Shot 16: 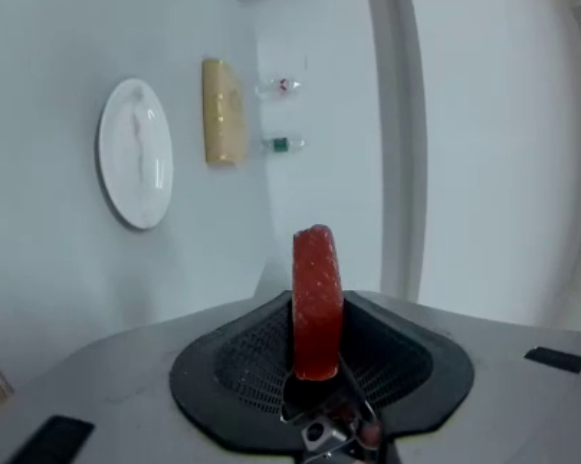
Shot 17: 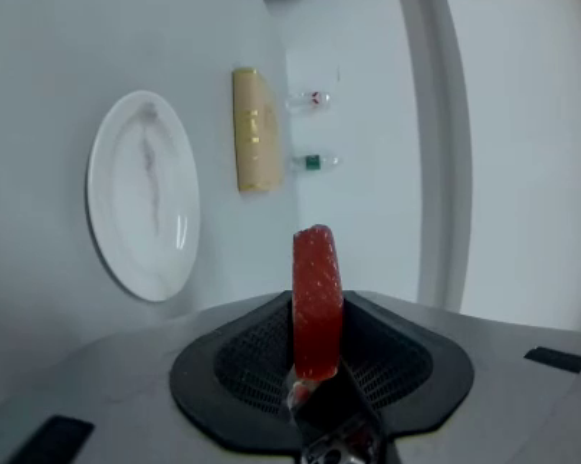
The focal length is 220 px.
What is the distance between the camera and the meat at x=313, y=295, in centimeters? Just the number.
9.3
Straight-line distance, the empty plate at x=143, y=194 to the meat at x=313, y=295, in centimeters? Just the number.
15.7
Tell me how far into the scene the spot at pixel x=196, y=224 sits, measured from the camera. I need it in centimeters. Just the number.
22.5
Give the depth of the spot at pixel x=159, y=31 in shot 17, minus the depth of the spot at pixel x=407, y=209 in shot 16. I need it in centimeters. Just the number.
-85.6
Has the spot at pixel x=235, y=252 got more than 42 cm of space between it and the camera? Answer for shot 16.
yes
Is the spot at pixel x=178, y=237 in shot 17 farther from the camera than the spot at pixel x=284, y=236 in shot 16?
no
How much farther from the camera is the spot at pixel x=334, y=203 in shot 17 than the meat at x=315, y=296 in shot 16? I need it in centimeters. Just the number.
82.4
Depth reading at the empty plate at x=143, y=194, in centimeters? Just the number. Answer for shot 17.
16.2
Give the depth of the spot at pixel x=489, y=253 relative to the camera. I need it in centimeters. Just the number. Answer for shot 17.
74.0
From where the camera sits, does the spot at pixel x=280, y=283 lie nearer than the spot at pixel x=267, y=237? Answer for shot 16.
no
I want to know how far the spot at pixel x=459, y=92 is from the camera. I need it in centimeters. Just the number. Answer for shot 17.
59.0
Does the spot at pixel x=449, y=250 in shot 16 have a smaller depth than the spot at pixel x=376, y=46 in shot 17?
no
